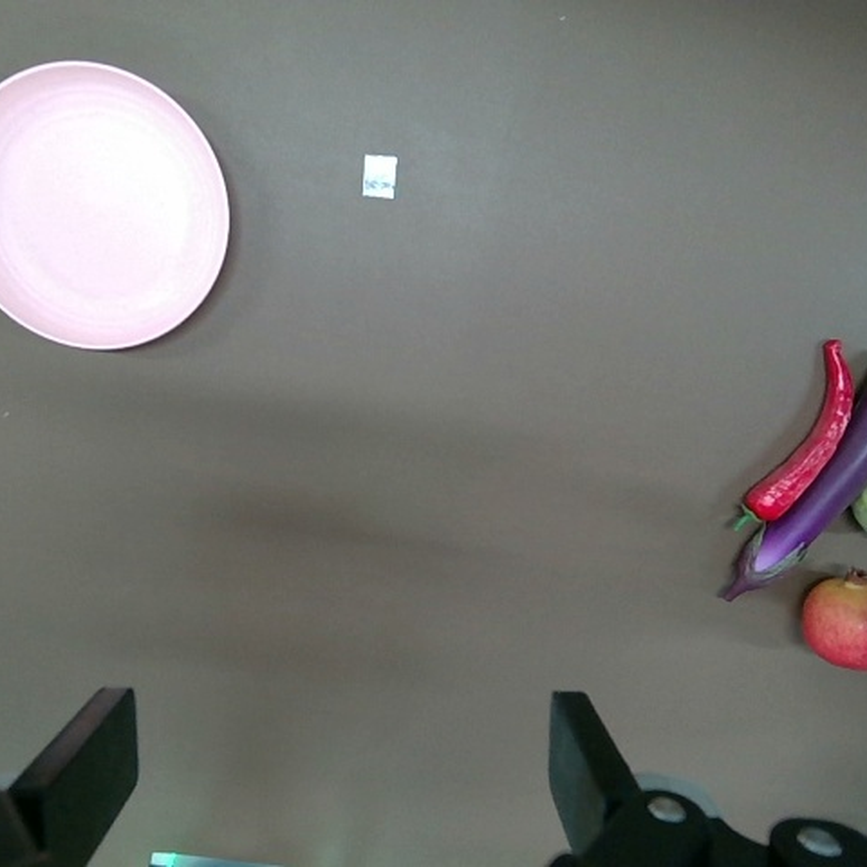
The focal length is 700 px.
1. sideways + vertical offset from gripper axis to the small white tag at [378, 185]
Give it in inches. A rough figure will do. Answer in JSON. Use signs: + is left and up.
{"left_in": 0, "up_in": 9}
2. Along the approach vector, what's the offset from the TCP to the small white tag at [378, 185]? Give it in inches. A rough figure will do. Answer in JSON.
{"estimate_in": 15}
